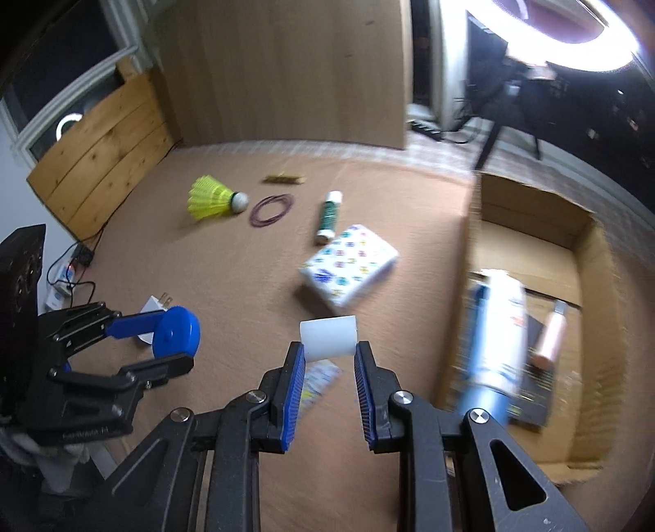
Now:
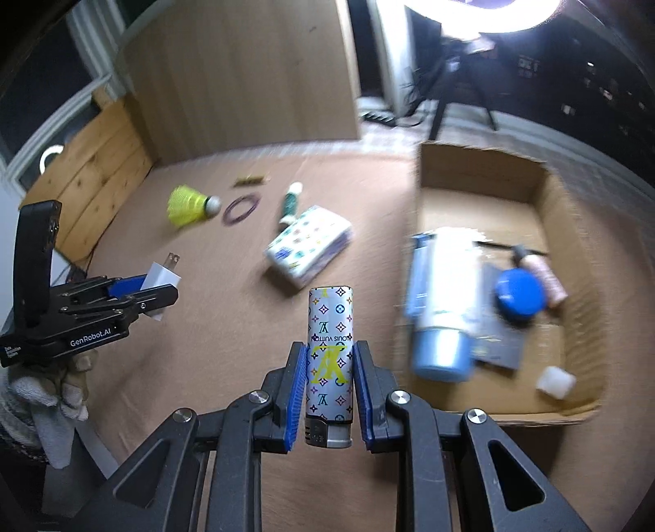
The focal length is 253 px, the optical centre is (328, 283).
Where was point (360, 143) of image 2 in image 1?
[404, 153]
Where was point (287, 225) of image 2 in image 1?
[326, 241]
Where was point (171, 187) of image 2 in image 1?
[193, 173]
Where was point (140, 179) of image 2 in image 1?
[159, 157]
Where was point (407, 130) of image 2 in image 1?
[453, 147]
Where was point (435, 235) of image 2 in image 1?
[487, 278]
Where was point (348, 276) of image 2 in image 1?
[388, 309]
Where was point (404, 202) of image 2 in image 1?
[451, 232]
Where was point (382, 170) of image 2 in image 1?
[430, 190]
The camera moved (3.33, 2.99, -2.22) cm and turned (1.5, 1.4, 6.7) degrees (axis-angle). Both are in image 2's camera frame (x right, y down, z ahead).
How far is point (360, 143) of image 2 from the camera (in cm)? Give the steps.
Same point in image 1: (404, 153)
Lens distortion: too large to triangulate
Depth ≈ 36.4 cm
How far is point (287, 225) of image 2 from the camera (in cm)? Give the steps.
Same point in image 1: (326, 241)
Lens distortion: small
Without the rotation = (326, 241) rotated by (-1.5, -1.4, -6.7) degrees = (315, 249)
Disparity in x = 315 − 287 = 28 px
Pixels from centre = 315 − 328 = -13 px
Depth = (focal length × move right − pixels from centre × move ahead) ÷ disparity = (253 × 3.33 − (-13) × (-2.22)) ÷ 28 = (842.49 − 28.86) ÷ 28 = 813.63 ÷ 28 = 29.1 cm
